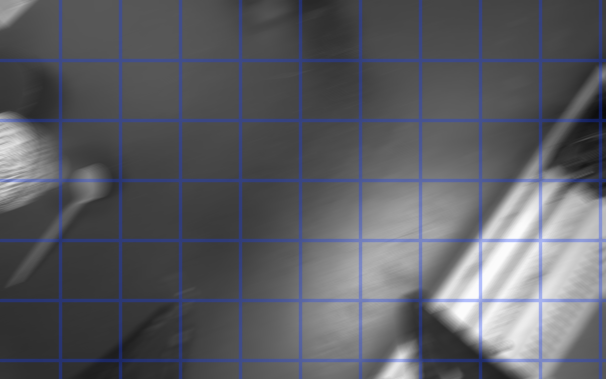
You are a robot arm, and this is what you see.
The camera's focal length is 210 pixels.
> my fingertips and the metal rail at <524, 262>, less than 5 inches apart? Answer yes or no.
no
